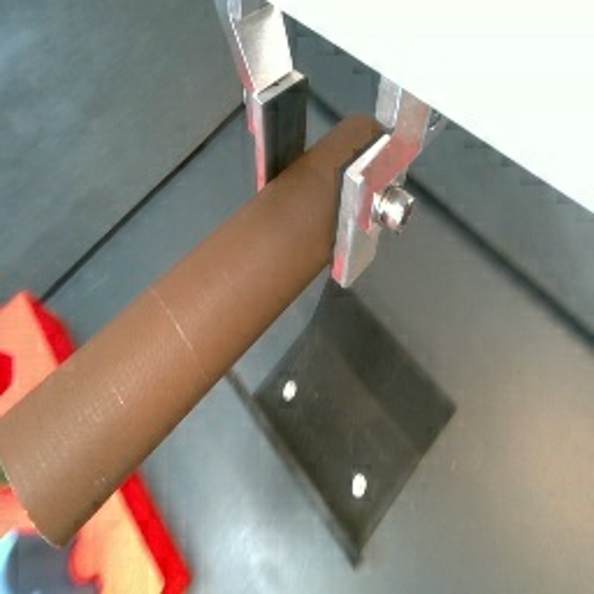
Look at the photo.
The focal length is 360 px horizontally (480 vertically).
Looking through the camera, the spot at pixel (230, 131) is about 16.3 inches away.
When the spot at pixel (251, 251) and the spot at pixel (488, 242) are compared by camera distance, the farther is the spot at pixel (488, 242).
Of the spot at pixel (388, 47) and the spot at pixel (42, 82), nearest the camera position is the spot at pixel (388, 47).
